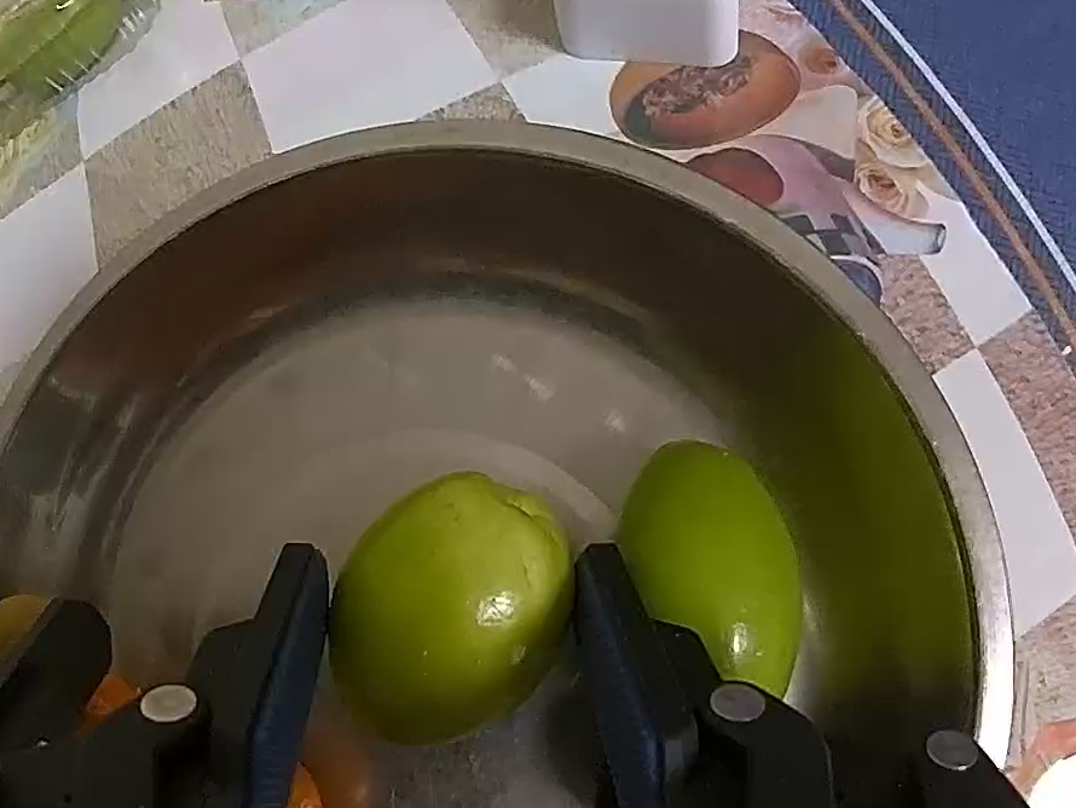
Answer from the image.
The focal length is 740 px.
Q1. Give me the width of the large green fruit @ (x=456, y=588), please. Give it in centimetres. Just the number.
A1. 3.7

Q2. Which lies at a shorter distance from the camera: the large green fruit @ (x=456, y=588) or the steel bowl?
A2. large green fruit

